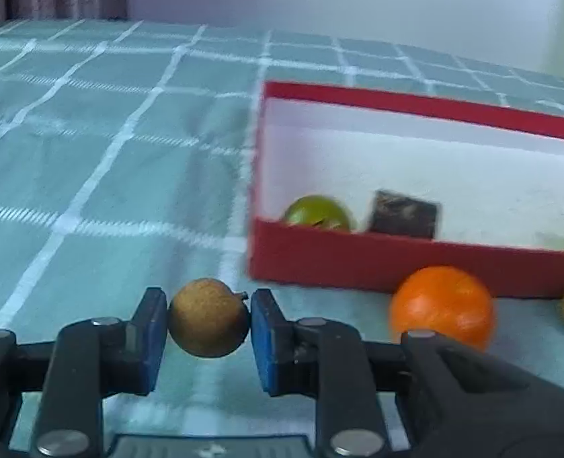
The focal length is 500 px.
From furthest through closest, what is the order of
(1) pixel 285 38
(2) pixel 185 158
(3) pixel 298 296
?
(1) pixel 285 38 → (2) pixel 185 158 → (3) pixel 298 296

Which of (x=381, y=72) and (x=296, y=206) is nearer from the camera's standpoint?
(x=296, y=206)

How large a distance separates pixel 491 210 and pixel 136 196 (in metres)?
0.22

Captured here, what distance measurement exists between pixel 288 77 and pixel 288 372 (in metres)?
0.41

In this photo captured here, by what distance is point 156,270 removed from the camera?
0.733 ft

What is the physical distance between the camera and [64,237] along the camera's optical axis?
0.758 feet

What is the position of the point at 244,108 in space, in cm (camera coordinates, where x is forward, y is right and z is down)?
(39.3, -2.9, -9.6)

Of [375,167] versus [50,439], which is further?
[375,167]

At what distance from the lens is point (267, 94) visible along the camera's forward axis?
36.0cm

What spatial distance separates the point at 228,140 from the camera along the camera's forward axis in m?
0.34

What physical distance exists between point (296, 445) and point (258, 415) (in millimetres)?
108

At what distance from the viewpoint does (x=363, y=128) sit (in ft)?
1.22

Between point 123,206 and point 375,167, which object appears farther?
point 375,167

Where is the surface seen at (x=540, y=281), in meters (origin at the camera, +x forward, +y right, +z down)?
(0.225, 0.129, 0.028)

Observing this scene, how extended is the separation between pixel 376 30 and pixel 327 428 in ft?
3.85

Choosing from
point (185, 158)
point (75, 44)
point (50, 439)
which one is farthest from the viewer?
point (75, 44)

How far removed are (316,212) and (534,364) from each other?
0.12m

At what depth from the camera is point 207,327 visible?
14.1 centimetres

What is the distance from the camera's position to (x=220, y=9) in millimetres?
1172

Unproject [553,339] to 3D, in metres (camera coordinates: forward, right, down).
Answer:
(0.213, 0.132, 0.055)

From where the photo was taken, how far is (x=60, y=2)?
1016mm

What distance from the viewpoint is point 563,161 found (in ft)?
1.24

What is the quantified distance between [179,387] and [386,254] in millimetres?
102
